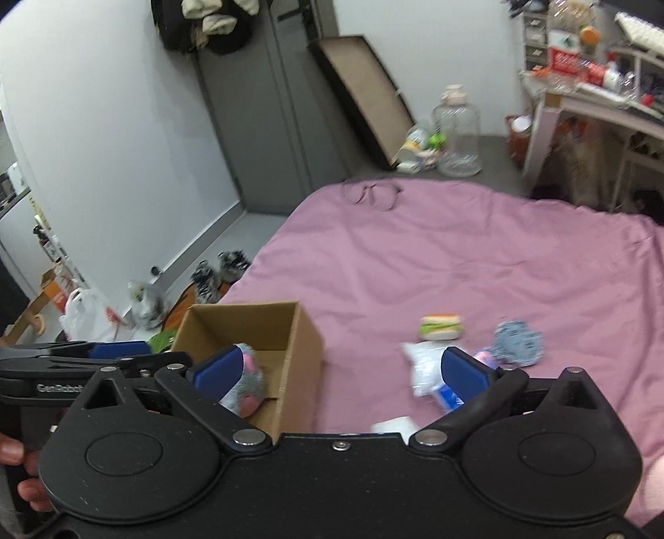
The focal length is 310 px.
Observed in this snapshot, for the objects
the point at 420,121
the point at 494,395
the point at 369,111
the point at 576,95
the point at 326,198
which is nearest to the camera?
the point at 494,395

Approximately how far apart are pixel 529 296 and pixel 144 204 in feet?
4.720

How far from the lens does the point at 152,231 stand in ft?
4.067

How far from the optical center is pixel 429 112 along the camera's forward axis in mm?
972

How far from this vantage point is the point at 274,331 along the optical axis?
0.368 m

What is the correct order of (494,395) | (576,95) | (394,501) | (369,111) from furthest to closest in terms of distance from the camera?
(369,111) → (576,95) → (494,395) → (394,501)

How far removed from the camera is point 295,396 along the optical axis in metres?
0.275

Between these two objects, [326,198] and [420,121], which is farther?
[420,121]

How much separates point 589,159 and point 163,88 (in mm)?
1685

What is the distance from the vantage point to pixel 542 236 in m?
0.445

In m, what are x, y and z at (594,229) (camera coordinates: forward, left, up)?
(0.421, -0.462, 0.080)

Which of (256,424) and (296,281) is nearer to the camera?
(256,424)

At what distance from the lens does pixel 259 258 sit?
561 mm

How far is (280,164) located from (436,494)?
1.524 m

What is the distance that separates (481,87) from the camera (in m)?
0.820

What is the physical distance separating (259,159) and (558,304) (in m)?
1.450

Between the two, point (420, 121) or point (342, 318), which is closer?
point (342, 318)

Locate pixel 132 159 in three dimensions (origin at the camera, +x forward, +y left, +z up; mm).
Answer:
(1058, 907, 497)

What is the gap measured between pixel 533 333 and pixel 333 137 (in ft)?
2.098

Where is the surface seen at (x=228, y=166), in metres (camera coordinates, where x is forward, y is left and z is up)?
(1.567, 0.624, 0.591)

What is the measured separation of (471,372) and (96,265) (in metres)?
1.420

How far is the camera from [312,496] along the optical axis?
0.136 feet

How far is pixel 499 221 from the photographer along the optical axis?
1.610ft
